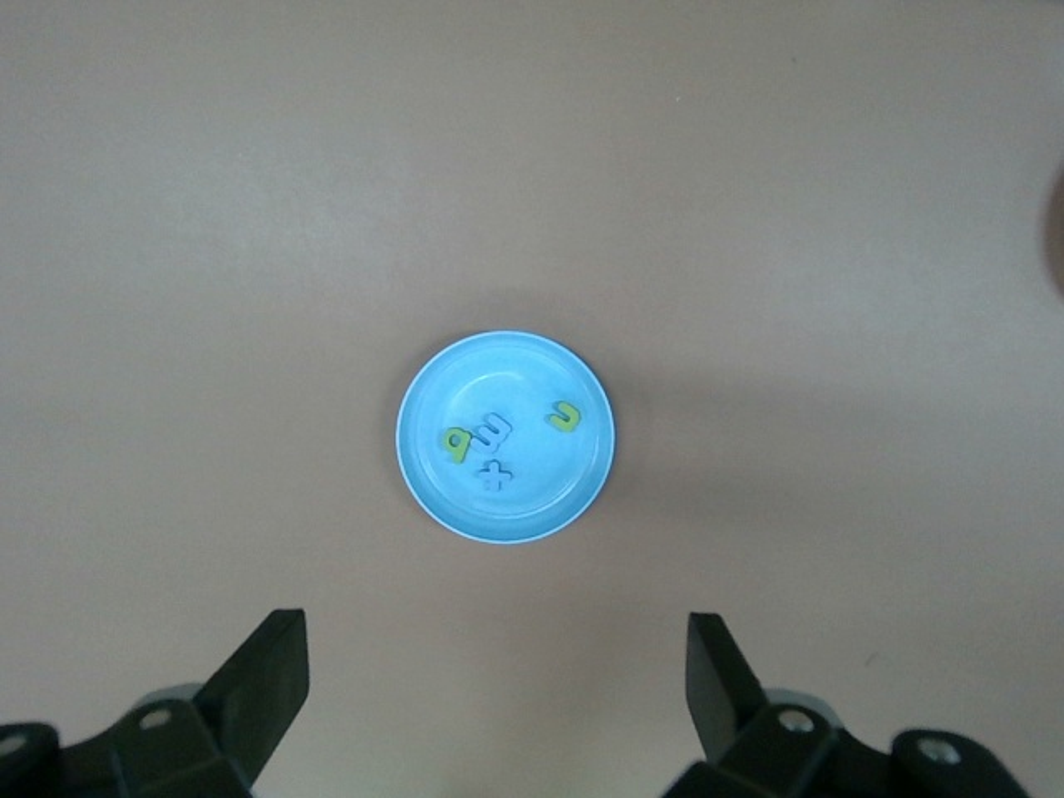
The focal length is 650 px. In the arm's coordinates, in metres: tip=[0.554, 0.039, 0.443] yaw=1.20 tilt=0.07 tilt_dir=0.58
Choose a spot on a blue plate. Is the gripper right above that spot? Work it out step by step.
Blue plate: at (504, 433)
Spot straight below the gripper: (498, 411)
Gap right in the image ~ 0.005 m
Gap up in the image ~ -0.022 m
Image right, in the arm's axes = (cos(yaw), sin(yaw)) = (cos(1.20), sin(1.20)) = (0.362, 0.932)
Image up, in the arm's axes = (-sin(yaw), cos(yaw)) = (-0.932, 0.362)
Move = gap right * image right + gap up * image up = 0.005 * (0.362, 0.932) + (-0.022) * (-0.932, 0.362) = (0.022, -0.003) m
Target = tip + move = (0.554, 0.039) + (0.022, -0.003) = (0.576, 0.036) m
Distance to move = sqrt(0.022**2 + (-0.003)**2) = 0.022 m
Lined up (within 0.02 m)? 0.022 >= 0.02, so no
